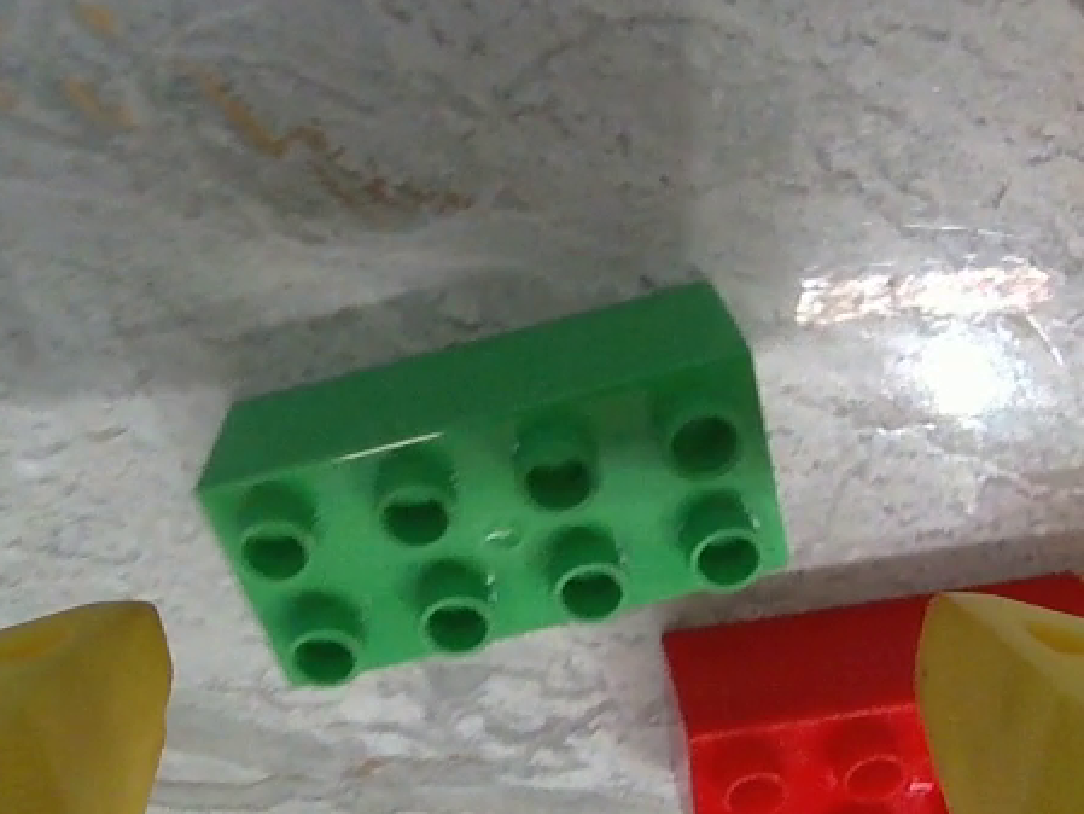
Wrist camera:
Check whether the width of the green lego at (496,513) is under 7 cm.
Yes.
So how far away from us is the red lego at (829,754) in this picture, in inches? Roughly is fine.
5 in.
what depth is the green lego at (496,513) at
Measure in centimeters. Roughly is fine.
11 cm.
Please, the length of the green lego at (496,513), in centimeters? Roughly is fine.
6 cm.
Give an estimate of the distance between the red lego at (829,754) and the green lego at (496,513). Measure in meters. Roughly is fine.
0.06 m.
